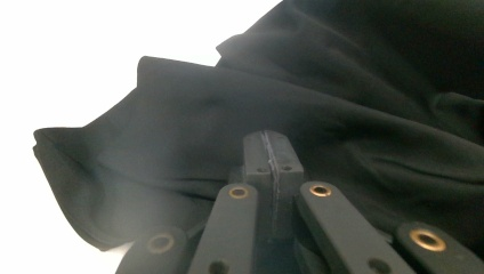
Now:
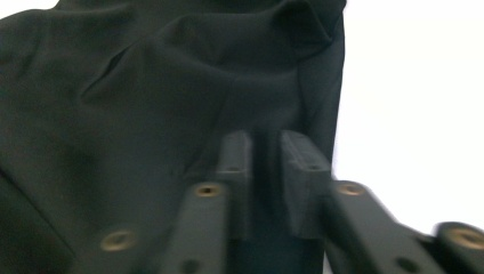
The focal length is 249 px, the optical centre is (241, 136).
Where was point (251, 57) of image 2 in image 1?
out of view
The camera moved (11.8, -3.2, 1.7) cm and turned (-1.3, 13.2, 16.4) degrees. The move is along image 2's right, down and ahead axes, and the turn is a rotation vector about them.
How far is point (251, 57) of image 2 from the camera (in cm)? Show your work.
In image 1: out of view, so can't triangulate
Depth by eye ≈ 15.4 cm
